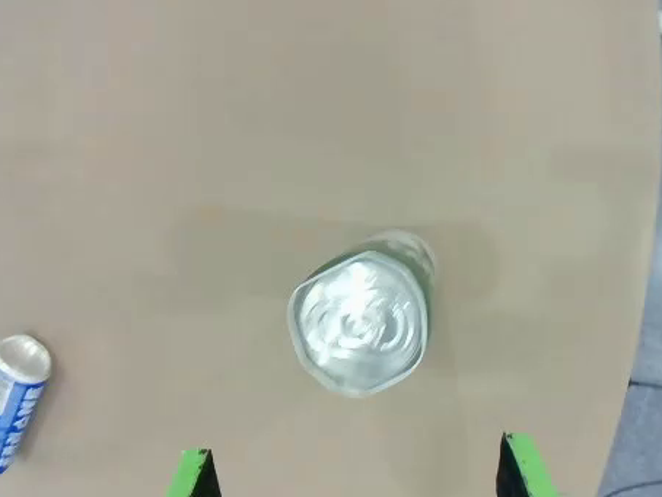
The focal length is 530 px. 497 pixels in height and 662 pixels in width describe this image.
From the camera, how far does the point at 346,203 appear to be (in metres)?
0.319

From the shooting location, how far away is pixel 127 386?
368mm

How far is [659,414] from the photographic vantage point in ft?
3.579

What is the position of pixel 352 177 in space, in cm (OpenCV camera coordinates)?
(1.3, -4.3, 31.6)

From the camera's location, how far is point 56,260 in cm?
37.1

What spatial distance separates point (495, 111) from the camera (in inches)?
11.58

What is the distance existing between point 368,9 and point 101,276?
262 mm

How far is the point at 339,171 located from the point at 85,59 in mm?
215

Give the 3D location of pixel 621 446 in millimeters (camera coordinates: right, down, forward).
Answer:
(741, 487, 1121)

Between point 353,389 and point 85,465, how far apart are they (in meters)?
0.323

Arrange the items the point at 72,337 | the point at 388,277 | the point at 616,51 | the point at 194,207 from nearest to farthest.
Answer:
the point at 388,277 → the point at 616,51 → the point at 194,207 → the point at 72,337

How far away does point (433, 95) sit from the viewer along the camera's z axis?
0.987 feet

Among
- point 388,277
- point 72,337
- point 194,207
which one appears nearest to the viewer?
point 388,277

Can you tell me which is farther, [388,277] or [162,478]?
[162,478]

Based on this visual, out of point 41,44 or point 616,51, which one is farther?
point 41,44

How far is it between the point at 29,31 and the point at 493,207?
1.252ft

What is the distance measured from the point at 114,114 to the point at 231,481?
0.282m

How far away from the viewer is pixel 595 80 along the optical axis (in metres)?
0.278

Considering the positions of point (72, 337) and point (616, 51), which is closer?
point (616, 51)

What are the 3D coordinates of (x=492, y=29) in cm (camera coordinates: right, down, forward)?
(9.7, -13.3, 28.9)

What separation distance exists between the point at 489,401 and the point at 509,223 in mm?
112

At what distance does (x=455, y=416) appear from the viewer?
12.49 inches

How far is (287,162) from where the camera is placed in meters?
0.324
